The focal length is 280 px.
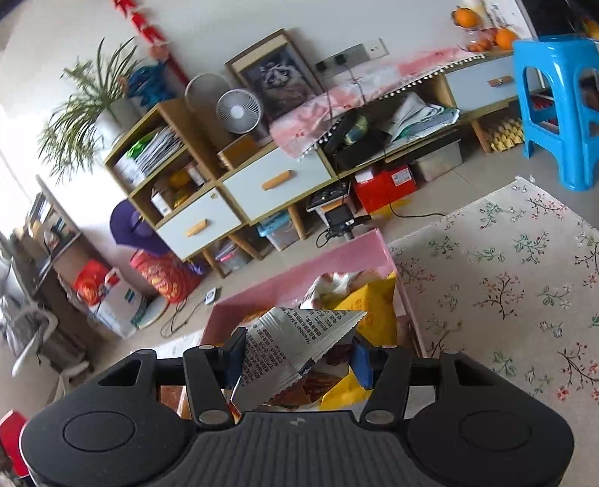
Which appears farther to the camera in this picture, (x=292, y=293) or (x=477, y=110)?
(x=477, y=110)

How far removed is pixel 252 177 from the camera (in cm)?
102.7

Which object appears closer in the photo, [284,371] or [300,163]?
[284,371]

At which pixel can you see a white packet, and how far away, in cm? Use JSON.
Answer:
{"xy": [281, 348], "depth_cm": 11.6}

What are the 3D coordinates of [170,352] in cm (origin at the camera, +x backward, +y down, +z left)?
(-45.0, 19.3, 23.6)

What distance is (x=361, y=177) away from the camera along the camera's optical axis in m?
1.037

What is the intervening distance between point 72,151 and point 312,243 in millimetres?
1218

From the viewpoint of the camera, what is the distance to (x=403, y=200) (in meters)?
1.031

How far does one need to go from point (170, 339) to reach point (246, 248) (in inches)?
22.40

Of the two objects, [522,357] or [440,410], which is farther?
[522,357]

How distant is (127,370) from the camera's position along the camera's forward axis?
72 millimetres

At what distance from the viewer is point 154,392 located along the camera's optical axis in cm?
6.2

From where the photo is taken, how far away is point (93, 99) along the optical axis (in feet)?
2.946

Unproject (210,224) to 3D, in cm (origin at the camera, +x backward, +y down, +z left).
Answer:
(-112.9, -8.4, 36.7)

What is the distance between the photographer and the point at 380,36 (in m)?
0.943

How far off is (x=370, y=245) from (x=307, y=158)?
72.4 cm

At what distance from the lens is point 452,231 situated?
31.4 centimetres

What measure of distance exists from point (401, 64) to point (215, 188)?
2.798ft
